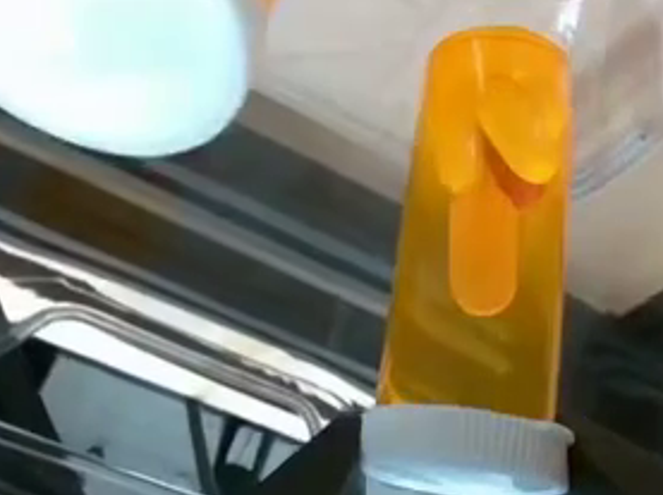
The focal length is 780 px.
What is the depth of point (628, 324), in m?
0.239
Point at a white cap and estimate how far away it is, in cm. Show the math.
Pixel: (463, 453)
Edge pixels: (362, 443), (565, 463)
Size in pixels = sqrt((565 - 362)**2 + (463 - 443)**2) = 204 px
Actual size ~ 2.4 cm
Depth = focal length * actual size / size in pixels = 780 * 2.4 / 204 = 9.2 cm
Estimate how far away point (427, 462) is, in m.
0.087
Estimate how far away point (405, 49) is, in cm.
16.7
